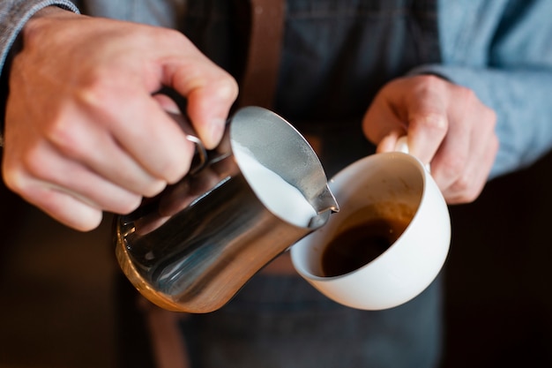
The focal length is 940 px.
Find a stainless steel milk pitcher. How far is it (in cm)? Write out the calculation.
Position in the image: (222, 216)
Edges: (138, 289), (307, 142)
Size in pixels = sqrt((307 - 138)^2 + (289 - 142)^2) = 224 px
Real size ≈ 11.0 cm
Distance = focal length * real size / size in pixels = 940 * 11.0 / 224 = 46.2 cm
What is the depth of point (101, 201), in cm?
43.9
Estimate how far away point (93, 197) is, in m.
0.436
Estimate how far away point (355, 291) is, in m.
0.488
